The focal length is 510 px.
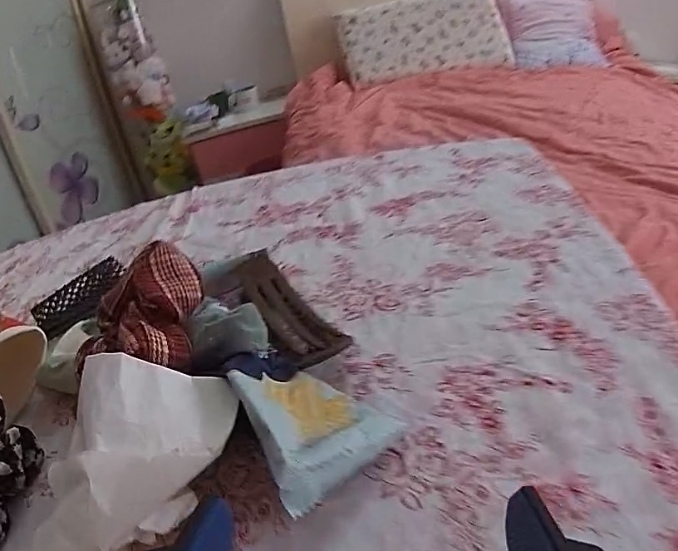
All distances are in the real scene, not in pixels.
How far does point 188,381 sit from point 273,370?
0.120 ft

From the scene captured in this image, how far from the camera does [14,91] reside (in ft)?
4.736

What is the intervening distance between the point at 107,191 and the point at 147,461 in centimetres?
218.7

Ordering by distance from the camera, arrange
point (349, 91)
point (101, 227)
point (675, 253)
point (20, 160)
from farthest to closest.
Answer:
point (349, 91) → point (20, 160) → point (675, 253) → point (101, 227)

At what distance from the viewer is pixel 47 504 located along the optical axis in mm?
199

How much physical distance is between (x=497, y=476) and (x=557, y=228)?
19.6 cm

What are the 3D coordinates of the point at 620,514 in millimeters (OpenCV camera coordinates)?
(99, 80, 145)

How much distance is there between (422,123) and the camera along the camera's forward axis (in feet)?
4.580

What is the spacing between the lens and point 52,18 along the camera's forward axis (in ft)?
5.607

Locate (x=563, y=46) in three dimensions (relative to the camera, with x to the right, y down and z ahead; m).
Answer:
(0.889, -0.989, 1.831)

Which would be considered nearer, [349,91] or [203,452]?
[203,452]

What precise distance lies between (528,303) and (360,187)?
0.202 meters

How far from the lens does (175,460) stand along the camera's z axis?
0.158 meters

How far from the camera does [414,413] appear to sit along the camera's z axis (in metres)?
0.207

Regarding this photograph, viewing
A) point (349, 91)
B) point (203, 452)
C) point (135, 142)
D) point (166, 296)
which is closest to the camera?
point (203, 452)

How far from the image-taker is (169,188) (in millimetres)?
2233

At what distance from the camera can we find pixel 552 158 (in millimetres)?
1083

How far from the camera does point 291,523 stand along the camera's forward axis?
173 millimetres

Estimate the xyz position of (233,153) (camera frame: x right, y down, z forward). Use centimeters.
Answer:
(-41.7, -49.2, 197.2)

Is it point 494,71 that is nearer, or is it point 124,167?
point 494,71

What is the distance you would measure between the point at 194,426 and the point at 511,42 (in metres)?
2.113

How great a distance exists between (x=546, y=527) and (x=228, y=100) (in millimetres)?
2225
